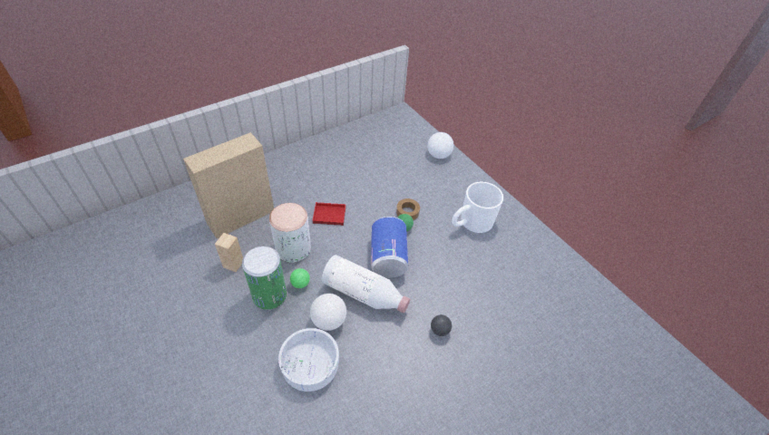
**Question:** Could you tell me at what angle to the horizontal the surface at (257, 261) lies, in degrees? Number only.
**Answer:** 0

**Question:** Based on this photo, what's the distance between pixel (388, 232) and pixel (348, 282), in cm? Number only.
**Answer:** 13.3

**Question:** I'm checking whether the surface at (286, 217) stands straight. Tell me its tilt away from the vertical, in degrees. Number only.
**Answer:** 90

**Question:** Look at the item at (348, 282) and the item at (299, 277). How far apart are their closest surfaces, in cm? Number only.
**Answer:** 2.6

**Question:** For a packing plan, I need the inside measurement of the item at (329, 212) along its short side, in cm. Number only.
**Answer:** 5.2

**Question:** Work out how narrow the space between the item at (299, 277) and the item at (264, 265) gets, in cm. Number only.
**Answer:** 1.2

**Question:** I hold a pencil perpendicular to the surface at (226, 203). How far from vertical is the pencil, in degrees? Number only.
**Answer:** 90

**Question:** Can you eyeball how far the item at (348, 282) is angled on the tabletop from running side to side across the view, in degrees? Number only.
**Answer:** 28

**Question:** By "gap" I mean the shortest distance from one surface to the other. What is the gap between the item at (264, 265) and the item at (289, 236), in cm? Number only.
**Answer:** 5.0

